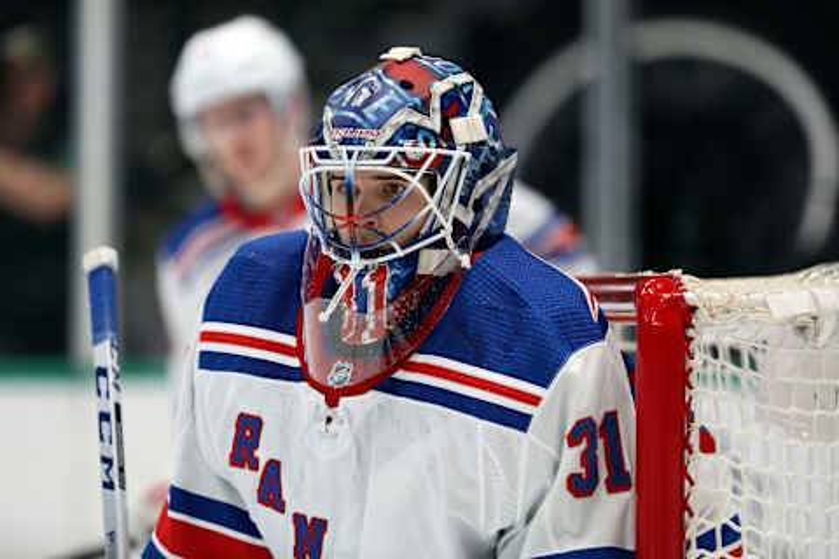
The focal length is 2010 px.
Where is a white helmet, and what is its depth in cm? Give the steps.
Position in the image: (233, 72)
Edges: (173, 107), (289, 41)
Size in the image = √((289 - 173)² + (107 - 41)²) = 133 px
Physical size ≈ 25.3 cm
Depth = focal length × physical size / size in the image = 2010 × 25.3 / 133 = 382.4 cm
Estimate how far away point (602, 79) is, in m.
4.49
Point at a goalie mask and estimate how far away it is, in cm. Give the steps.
Position in the image: (395, 215)
Edges: (332, 404), (441, 62)
Size in the image = √((441 - 332)² + (404 - 62)²) = 359 px
Physical size ≈ 40.2 cm
Depth = focal length × physical size / size in the image = 2010 × 40.2 / 359 = 225.1 cm
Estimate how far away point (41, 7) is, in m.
4.98
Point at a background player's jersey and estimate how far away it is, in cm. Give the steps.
Position in the image: (205, 264)
Edges: (166, 367), (242, 210)
Size in the image = √((242 - 166)² + (367 - 210)²) = 174 px
Physical size ≈ 32.9 cm
Depth = focal length × physical size / size in the image = 2010 × 32.9 / 174 = 380.1 cm
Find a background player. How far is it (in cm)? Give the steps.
Position in the image: (231, 156)
Edges: (172, 379), (263, 20)
Size in the image = √((263 - 172)² + (379 - 20)²) = 370 px
Physical size ≈ 70.2 cm
Depth = focal length × physical size / size in the image = 2010 × 70.2 / 370 = 381.4 cm
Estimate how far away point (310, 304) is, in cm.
230.6
